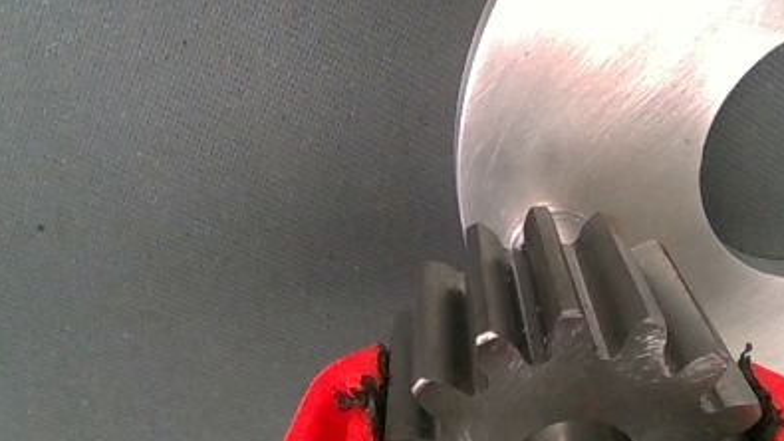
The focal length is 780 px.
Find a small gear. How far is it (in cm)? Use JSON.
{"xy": [572, 406], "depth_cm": 8.0}
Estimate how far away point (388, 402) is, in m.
0.083
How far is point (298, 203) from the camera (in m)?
0.142
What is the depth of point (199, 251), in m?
0.144
